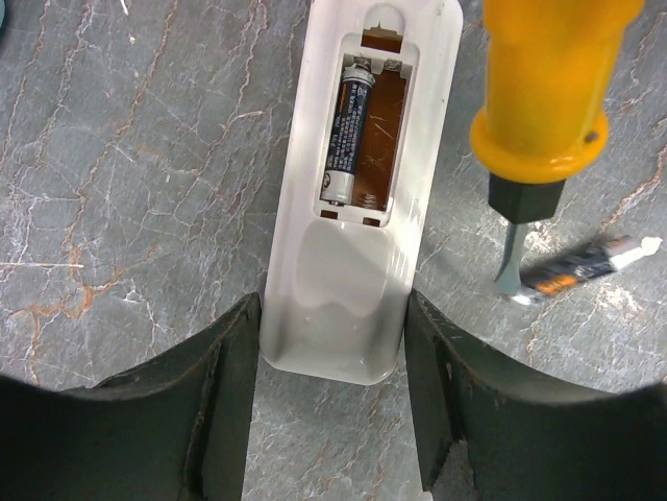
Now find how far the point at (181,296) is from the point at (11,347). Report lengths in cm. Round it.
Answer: Around 8 centimeters
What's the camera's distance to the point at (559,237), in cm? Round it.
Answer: Around 14 centimeters
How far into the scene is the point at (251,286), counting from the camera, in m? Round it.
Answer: Around 0.16 meters
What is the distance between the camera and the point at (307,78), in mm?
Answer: Around 129 millimeters
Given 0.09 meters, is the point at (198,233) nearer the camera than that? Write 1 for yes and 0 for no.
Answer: 0
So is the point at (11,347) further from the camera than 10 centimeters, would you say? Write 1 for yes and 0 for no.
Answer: 1
